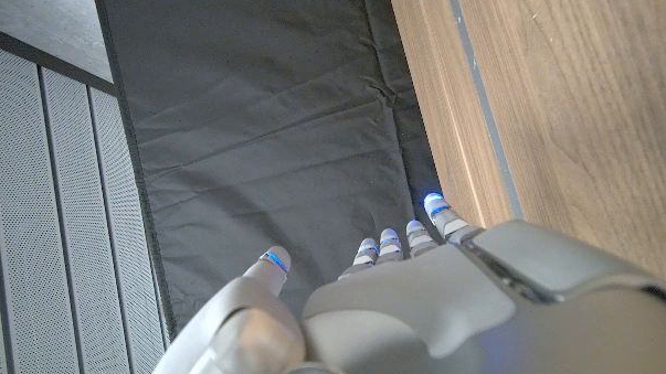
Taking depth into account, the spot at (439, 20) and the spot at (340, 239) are 45 cm apart.
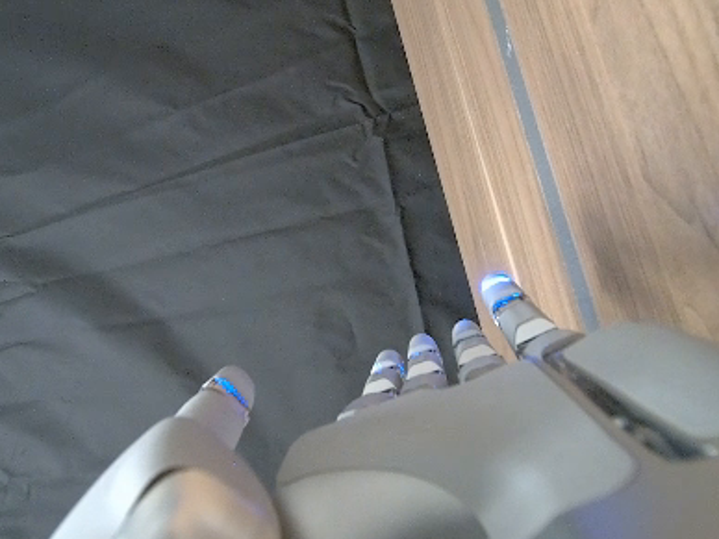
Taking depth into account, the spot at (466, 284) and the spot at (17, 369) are 70 cm apart.
